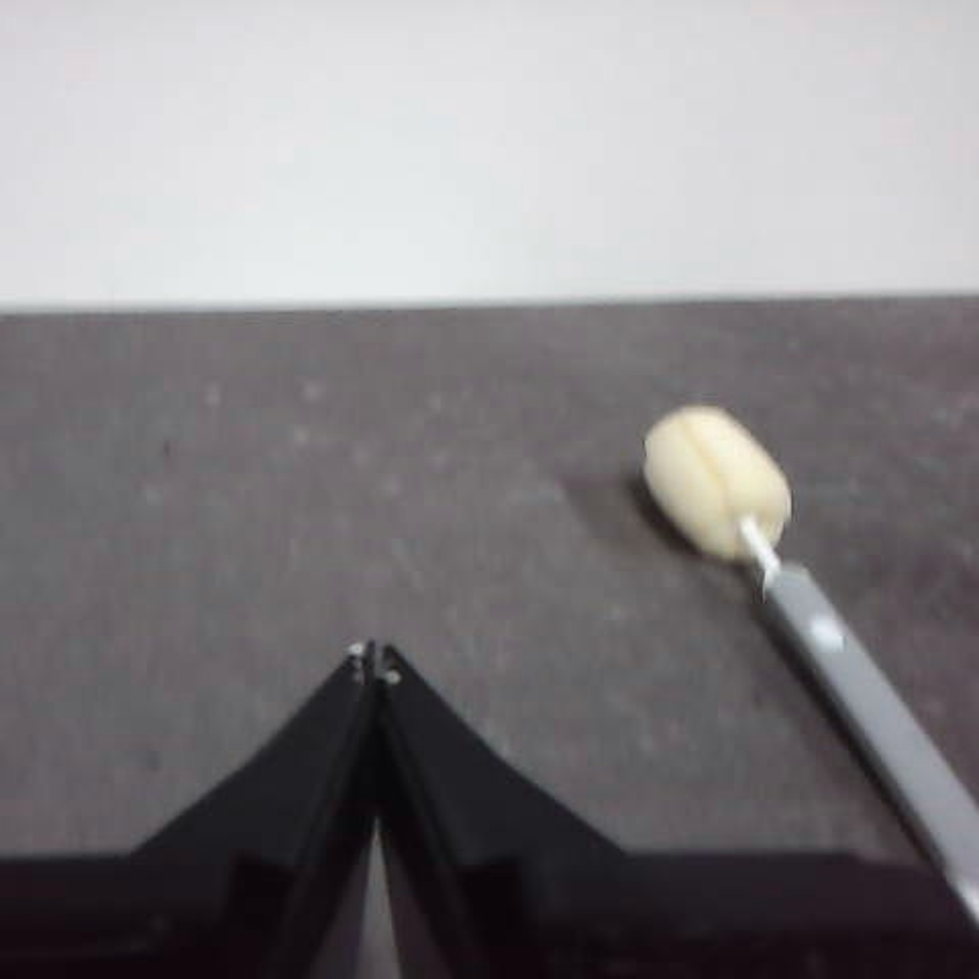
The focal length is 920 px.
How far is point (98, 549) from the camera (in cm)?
42.5
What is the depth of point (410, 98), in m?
0.72
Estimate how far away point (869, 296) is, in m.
0.86
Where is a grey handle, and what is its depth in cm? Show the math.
Location: (904, 755)
Edge pixels: (868, 756), (919, 722)
Size in pixels = √((919 − 868)² + (756 − 722)²) = 61 px
True size ≈ 2.1 cm
Depth = focal length × true size / size in pixels = 920 × 2.1 / 61 = 31.7 cm
